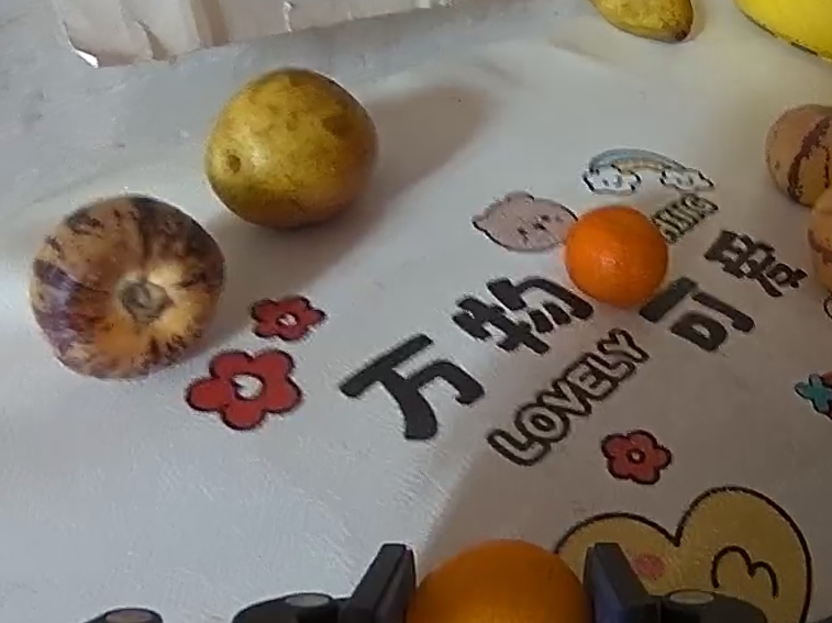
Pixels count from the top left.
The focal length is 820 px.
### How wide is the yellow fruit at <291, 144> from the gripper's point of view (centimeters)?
5.4cm

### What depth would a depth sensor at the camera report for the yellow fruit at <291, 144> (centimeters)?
23.9cm

